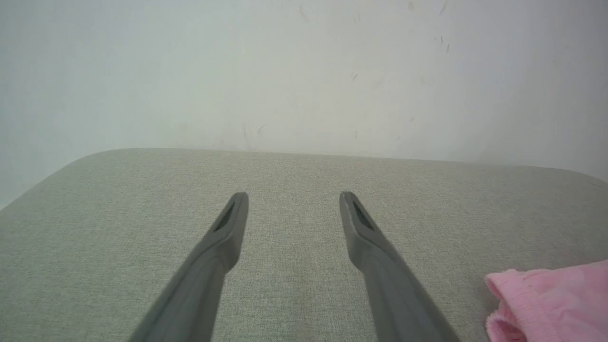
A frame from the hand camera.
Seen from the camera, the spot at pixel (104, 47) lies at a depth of 459 mm.
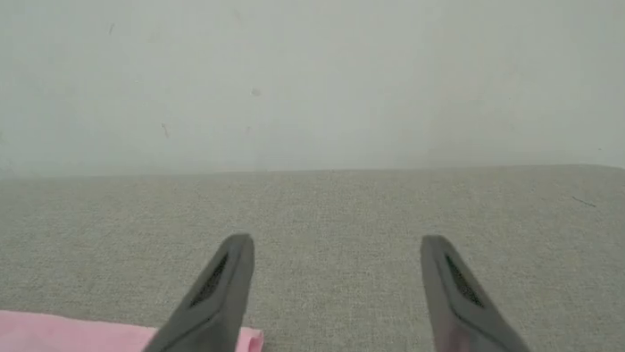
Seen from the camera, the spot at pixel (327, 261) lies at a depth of 317 mm.
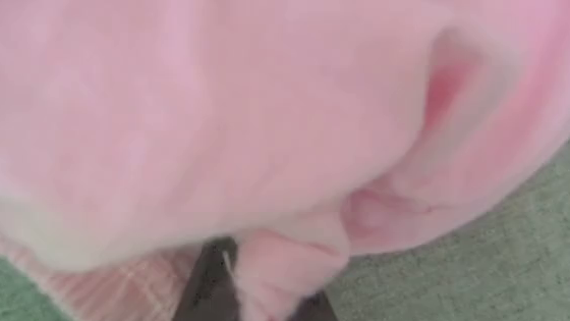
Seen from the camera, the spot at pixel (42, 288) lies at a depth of 83 mm.
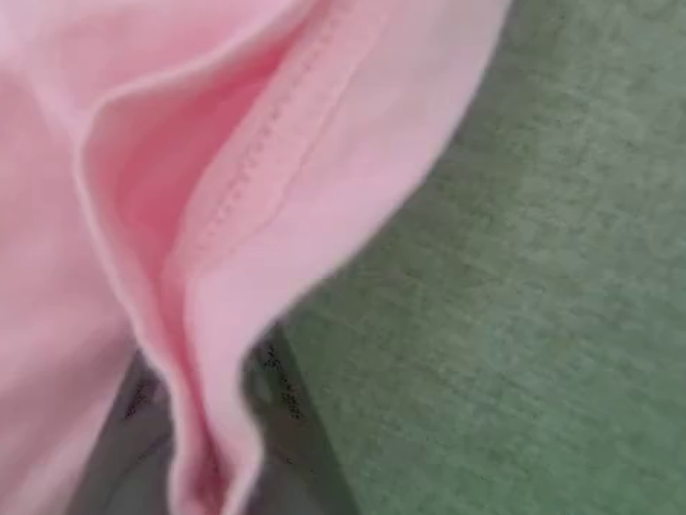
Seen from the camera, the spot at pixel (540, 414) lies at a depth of 104 mm.
